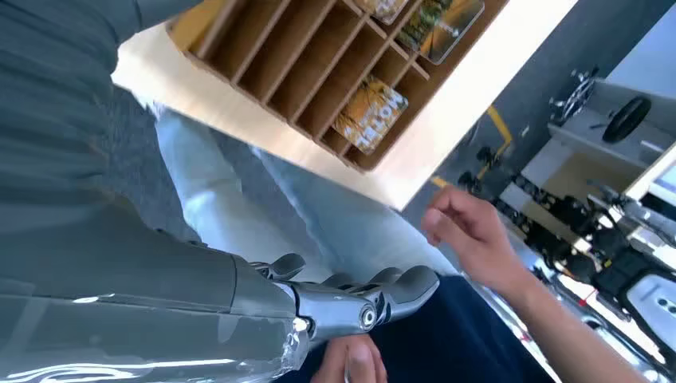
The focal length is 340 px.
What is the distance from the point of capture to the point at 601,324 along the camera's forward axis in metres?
1.541
